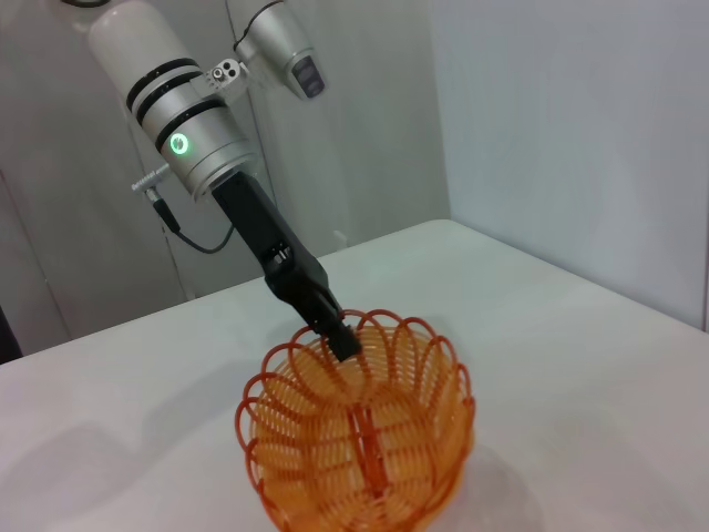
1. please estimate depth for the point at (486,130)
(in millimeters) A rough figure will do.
784 mm.
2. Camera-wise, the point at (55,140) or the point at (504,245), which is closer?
The point at (504,245).
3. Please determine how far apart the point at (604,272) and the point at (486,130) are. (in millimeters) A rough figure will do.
217 mm.
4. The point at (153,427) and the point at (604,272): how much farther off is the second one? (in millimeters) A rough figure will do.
99 mm.
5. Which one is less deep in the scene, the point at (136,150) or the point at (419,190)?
The point at (419,190).
